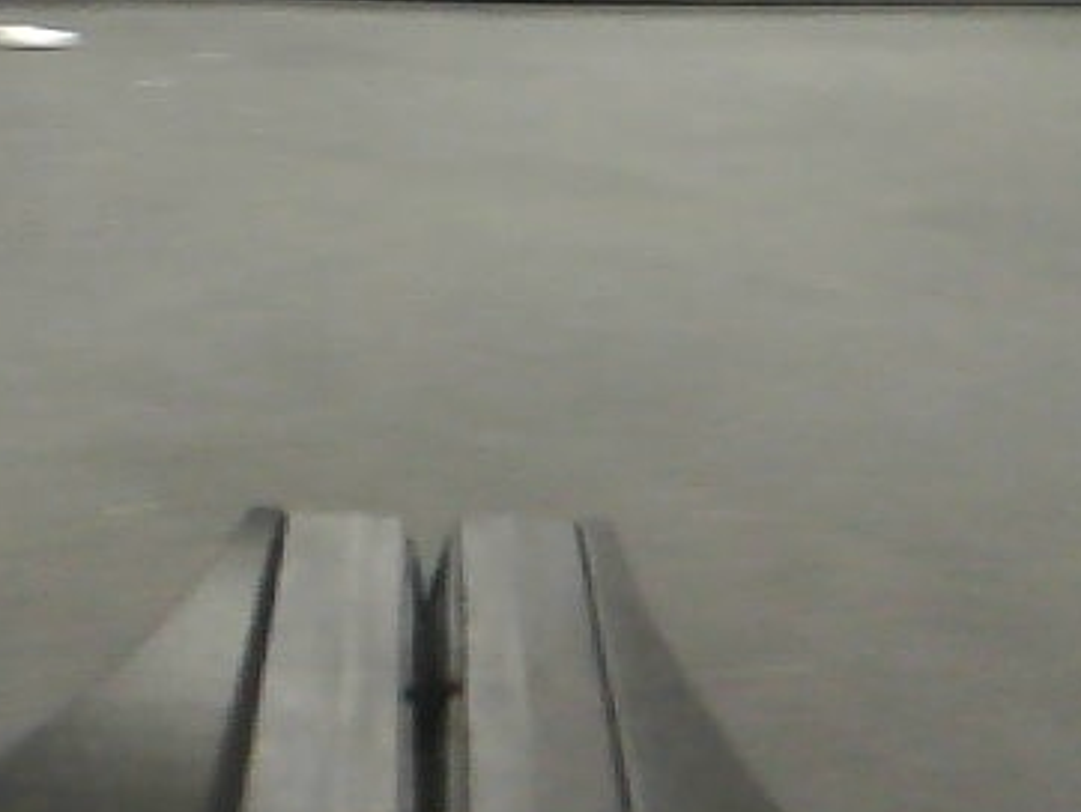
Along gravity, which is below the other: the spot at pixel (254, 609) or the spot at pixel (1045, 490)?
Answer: The spot at pixel (1045, 490).
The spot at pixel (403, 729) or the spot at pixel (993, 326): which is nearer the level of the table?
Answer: The spot at pixel (993, 326).
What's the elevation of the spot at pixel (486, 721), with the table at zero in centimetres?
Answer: 15.2 cm.
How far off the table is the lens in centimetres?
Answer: 21.1 cm.
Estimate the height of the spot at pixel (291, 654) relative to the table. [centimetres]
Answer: 15.1 cm.
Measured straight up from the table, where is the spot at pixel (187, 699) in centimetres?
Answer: 15.2 cm.
